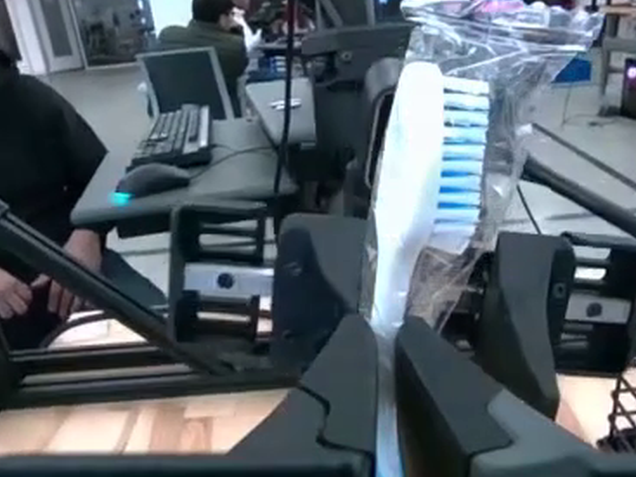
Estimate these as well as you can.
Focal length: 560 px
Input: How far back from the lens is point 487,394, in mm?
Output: about 71 millimeters
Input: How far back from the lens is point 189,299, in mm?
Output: about 212 millimeters
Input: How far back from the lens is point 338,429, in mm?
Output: about 63 millimeters
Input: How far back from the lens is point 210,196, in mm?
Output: about 896 millimeters
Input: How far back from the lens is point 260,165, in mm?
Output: about 993 millimeters
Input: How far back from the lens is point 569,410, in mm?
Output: about 478 millimeters
